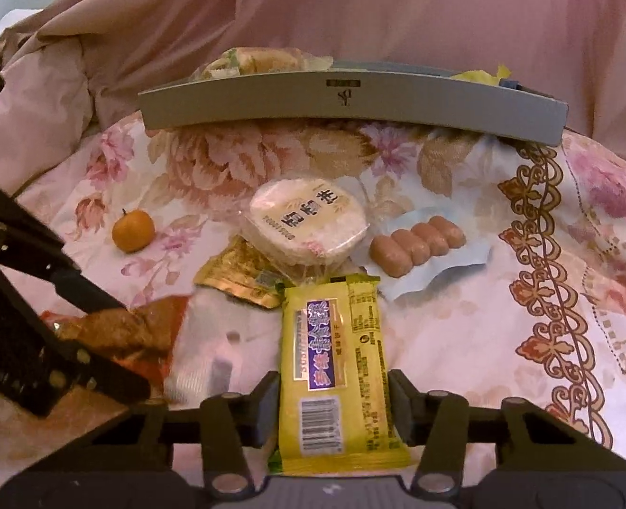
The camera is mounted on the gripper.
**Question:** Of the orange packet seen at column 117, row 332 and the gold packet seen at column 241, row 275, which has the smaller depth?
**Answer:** That's the orange packet.

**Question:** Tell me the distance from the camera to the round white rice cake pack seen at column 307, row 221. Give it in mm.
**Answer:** Approximately 208 mm.

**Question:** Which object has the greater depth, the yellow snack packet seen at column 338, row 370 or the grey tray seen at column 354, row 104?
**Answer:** I'd go with the grey tray.

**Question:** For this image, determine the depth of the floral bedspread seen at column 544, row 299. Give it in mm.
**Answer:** Close to 186 mm.

